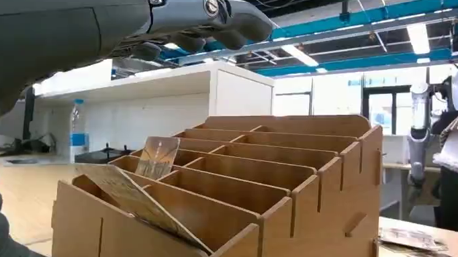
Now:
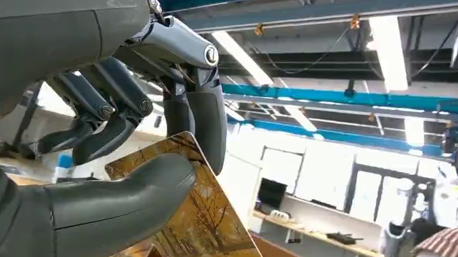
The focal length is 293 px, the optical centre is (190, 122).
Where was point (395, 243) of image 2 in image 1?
[420, 146]
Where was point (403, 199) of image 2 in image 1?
[420, 105]
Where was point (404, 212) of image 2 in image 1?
[423, 116]
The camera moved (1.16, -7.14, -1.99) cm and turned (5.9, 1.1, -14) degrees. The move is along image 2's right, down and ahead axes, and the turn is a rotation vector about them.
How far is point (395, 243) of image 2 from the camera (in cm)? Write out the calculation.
In image 1: (420, 146)
Lens distortion: small
Without the rotation = (420, 146) rotated by (-5.9, -1.1, 14) degrees = (400, 231)
Shift in y = 231 − 243 = -12 px
Pixels from centre = 231 − 122 = 109 px
Depth = (focal length × move down − pixels from centre × move ahead) / shift = (293 × (-7.14) − 109 × (-1.99)) / (-12) = (-2092.02 − (-216.91)) / (-12) = -1875.11 / (-12) = 156.3 cm
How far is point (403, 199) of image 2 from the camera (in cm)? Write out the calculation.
In image 1: (420, 105)
Lens distortion: small
Without the rotation = (420, 105) rotated by (-5.9, -1.1, 14) degrees = (407, 190)
Shift in y = 190 − 199 = -9 px, too small to triangulate
Depth by eye ≈ 164.6 cm
